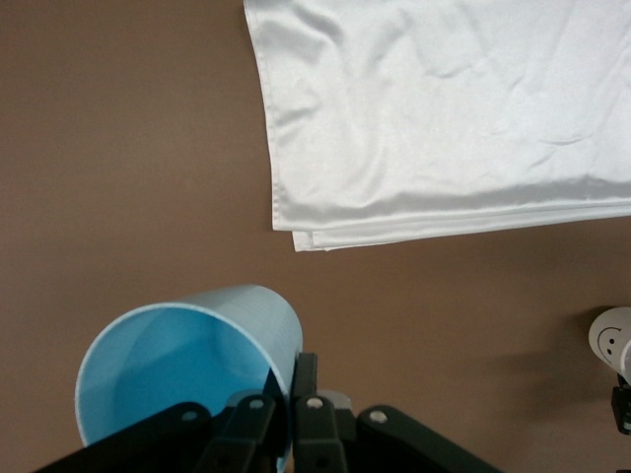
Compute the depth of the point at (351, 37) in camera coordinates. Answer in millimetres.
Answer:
502
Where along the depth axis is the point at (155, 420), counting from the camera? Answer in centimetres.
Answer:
11
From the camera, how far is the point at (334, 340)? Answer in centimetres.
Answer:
60
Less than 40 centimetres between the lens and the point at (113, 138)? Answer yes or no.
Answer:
no
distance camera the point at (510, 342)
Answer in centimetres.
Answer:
58
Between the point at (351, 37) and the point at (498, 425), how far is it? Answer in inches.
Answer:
25
